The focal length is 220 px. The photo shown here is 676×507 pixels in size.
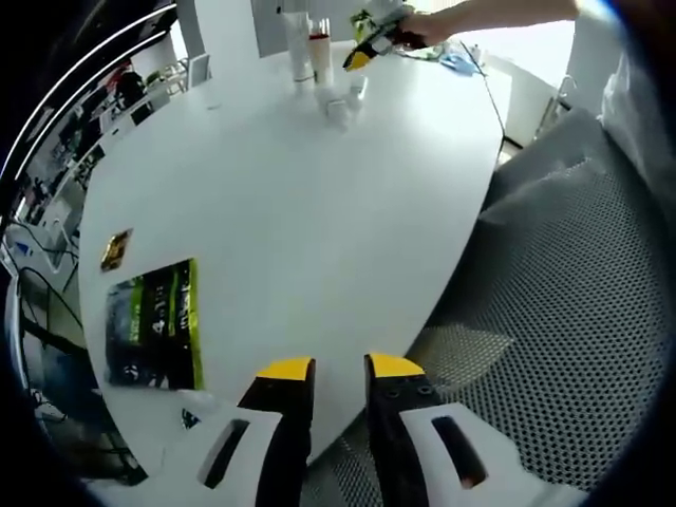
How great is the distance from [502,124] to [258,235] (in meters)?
0.505

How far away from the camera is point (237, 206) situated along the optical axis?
0.678ft

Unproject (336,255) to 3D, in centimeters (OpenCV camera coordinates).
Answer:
(-0.5, 0.1, 17.5)

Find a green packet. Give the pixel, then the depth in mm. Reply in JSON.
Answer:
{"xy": [155, 324], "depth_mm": 142}

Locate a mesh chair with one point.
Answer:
[560, 317]

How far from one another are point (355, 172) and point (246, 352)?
19.5cm

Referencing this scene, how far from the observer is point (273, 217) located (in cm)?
19.7

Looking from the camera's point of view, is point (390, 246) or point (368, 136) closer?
point (390, 246)

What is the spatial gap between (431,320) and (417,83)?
1.790 feet

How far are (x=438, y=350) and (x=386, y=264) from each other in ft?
0.252

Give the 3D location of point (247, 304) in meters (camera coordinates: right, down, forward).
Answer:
(-0.071, 0.039, 0.156)

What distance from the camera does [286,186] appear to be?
0.712 ft

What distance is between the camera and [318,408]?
11.9cm

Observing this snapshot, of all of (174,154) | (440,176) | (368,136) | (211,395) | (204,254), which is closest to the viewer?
(211,395)

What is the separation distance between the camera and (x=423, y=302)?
15.4 centimetres

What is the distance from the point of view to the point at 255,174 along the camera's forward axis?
9.08 inches

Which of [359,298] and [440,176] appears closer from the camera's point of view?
[359,298]

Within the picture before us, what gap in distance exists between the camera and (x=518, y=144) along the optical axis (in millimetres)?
1579

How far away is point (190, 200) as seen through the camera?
0.218 metres
